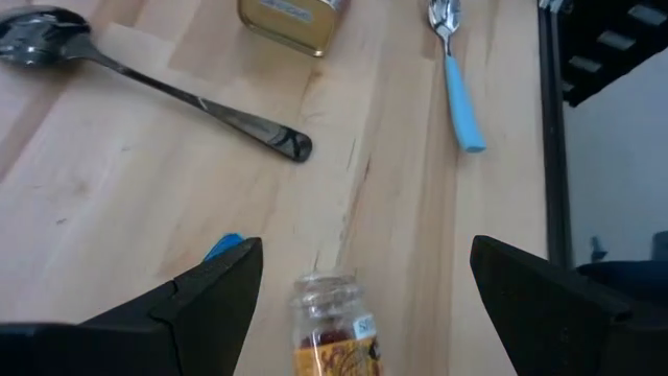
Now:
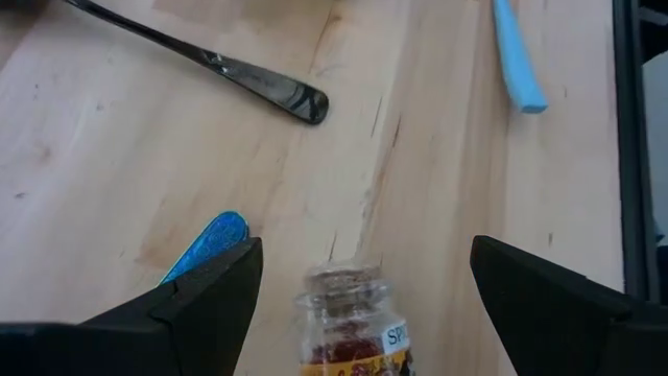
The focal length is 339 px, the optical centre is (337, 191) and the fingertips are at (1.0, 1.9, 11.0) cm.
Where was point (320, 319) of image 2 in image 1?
[307, 314]
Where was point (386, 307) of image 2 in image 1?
[357, 304]
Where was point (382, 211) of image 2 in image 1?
[356, 234]
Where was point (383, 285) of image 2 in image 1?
[355, 288]
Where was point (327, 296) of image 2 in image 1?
[312, 297]
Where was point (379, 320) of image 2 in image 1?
[351, 314]
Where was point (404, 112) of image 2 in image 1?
[373, 151]
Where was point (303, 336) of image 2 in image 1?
[294, 329]
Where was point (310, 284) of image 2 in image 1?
[299, 288]
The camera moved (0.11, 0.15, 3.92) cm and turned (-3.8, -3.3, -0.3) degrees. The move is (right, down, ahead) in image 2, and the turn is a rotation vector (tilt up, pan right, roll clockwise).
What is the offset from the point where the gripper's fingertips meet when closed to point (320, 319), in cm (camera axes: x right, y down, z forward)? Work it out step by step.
Same point in image 1: (307, 314)
Lens distortion: small
Corrected for the turn = (307, 314) rotated by (3.8, 3.3, 0.3) degrees = (326, 289)
Disparity in y = 289 − 319 = -30 px
Pixels from centre = 289 − 191 = 98 px
Depth = (focal length × move down − pixels from centre × move ahead) / disparity = (339 × 0.15 − 98 × 3.92) / (-30) = (50.85 − 384.16) / (-30) = -333.31 / (-30) = 11.1 cm
Right of the camera = (x − centre x) × depth / focal length = (320 − 337) × 11.1 / 339 = -0.6 cm
Down from the camera = (y − centre y) × depth / focal length = (319 − 191) × 11.1 / 339 = 4.2 cm
Offset = (right, down, depth) − fingertips = (-0.6, 4.2, 11.1) − (1.0, 1.9, 11.0) = (-1.6, 2.3, 0.1) cm
Between the fingers? no
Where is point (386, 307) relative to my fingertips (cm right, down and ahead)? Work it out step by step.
Same point in image 1: (357, 304)
Lens distortion: small
Corrected for the turn = (357, 304) rotated by (3.8, 3.3, 0.3) degrees = (376, 280)
Disparity in y = 280 − 307 = -27 px
Pixels from centre = 280 − 191 = 89 px
Depth = (focal length × move down − pixels from centre × move ahead) / disparity = (339 × 0.15 − 89 × 3.92) / (-27) = (50.85 − 348.88) / (-27) = -298.03 / (-27) = 11.0 cm
Right of the camera = (x − centre x) × depth / focal length = (386 − 337) × 11.0 / 339 = 1.6 cm
Down from the camera = (y − centre y) × depth / focal length = (307 − 191) × 11.0 / 339 = 3.8 cm
Offset = (right, down, depth) − fingertips = (1.6, 3.8, 11.0) − (1.0, 1.9, 11.0) = (0.6, 1.9, 0.0) cm
Between the fingers? maybe
